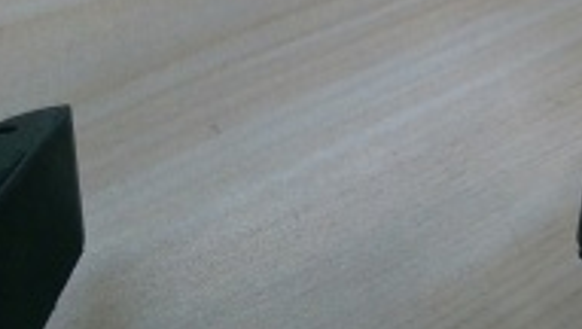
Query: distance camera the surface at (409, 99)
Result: approx. 14 centimetres
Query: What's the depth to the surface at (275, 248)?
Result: approx. 12 centimetres
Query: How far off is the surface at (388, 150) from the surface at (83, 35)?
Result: approx. 7 centimetres
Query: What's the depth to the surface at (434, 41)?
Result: approx. 15 centimetres
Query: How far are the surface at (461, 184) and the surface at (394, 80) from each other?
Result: approx. 3 centimetres
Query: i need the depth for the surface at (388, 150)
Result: approx. 14 centimetres
